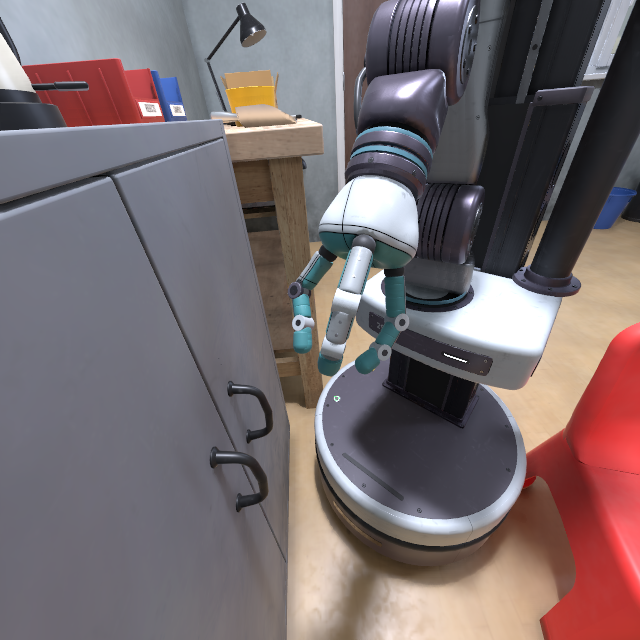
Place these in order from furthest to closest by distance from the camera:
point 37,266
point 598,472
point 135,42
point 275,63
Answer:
point 275,63
point 135,42
point 598,472
point 37,266

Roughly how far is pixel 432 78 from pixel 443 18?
0.032m

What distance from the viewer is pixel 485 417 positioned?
28.61 inches

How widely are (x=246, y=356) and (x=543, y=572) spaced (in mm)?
849

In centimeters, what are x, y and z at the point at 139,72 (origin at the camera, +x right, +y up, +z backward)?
(-41.2, 56.4, -65.1)

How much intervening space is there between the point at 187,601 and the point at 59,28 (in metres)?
1.215

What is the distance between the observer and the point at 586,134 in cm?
34.5

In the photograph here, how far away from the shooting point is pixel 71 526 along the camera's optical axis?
0.131m

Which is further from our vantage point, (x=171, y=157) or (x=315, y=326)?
(x=315, y=326)

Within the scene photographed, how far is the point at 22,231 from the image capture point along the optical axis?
0.121 m

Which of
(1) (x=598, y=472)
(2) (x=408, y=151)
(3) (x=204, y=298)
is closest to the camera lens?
(2) (x=408, y=151)

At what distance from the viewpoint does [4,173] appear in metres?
0.116

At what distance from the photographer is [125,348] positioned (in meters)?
0.179

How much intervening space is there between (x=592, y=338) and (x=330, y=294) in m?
1.263

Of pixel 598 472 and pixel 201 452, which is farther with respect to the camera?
pixel 598 472

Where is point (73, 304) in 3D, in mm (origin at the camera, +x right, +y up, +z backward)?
(-124, 8, -144)

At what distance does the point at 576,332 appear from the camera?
1.312 meters

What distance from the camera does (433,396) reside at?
2.399 ft

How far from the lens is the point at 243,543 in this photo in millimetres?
369

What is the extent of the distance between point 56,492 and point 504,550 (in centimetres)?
94.3

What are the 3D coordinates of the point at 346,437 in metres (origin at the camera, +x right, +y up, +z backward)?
(0.066, -0.292, -0.708)

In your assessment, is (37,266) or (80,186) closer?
(37,266)

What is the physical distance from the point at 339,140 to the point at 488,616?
2.392 metres
